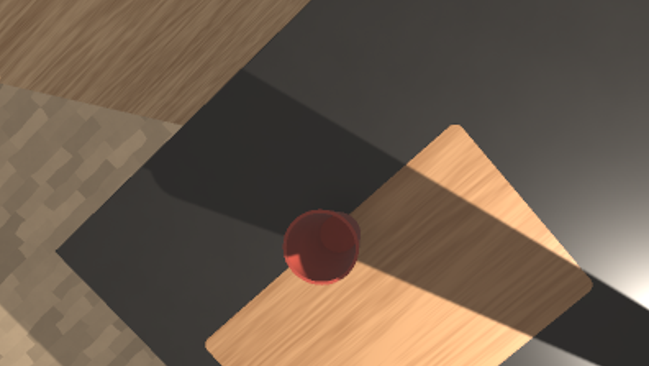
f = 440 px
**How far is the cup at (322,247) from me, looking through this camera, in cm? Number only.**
47.6

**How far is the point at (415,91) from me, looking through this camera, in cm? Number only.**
46.7

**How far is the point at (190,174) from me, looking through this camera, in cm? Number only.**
51.7

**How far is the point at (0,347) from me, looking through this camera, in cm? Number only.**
159.8

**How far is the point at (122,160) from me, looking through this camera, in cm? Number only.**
150.5

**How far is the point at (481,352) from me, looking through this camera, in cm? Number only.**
45.4

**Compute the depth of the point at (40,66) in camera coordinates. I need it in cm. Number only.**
79.8

